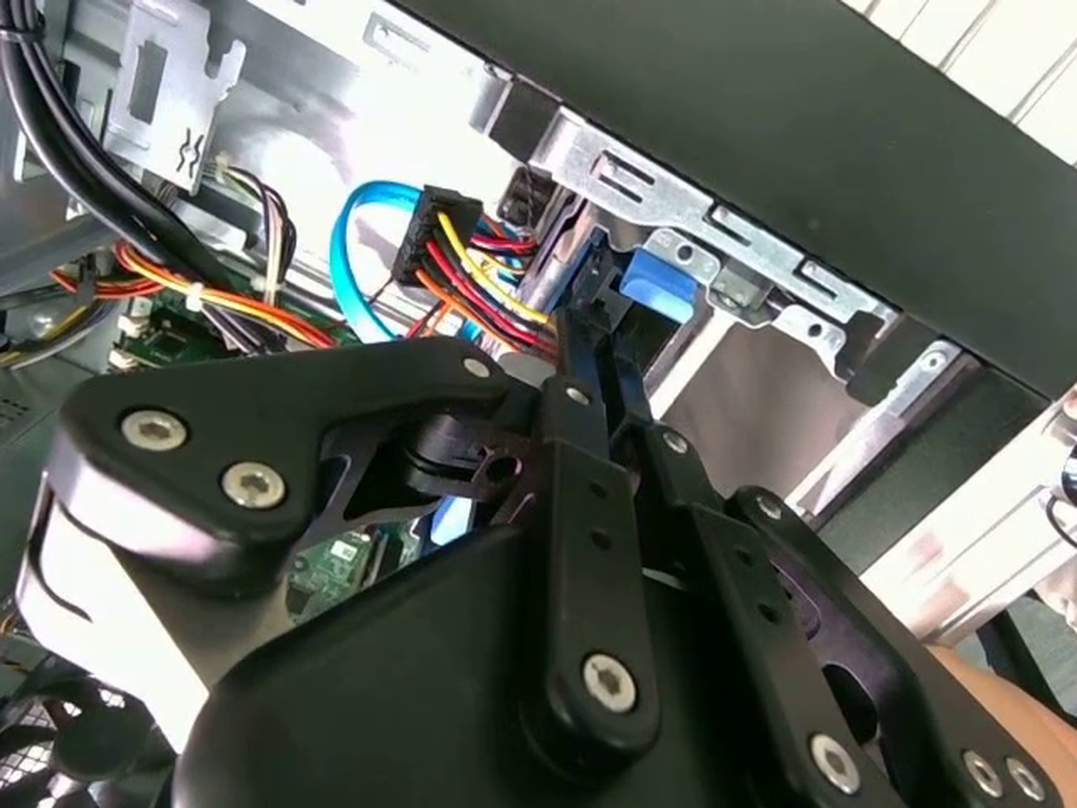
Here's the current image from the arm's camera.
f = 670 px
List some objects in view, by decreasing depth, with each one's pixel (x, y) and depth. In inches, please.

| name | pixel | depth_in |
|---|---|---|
| green circuit board | [322, 576] | 15.6 |
| black computer fan | [66, 739] | 12.6 |
| black cable bundle | [91, 317] | 12.1 |
| green circuit board | [170, 334] | 12.0 |
| black cable bundle | [270, 196] | 10.0 |
| metal drive bracket | [160, 120] | 9.0 |
| black cable bundle | [54, 130] | 6.6 |
| black cable connector | [465, 214] | 6.2 |
| blue flat cable | [364, 322] | 6.0 |
| metal drive bracket | [880, 426] | 6.0 |
| metal drive bracket | [732, 288] | 5.9 |
| blue plastic latch | [648, 280] | 5.6 |
| metal drive bracket | [586, 160] | 4.9 |

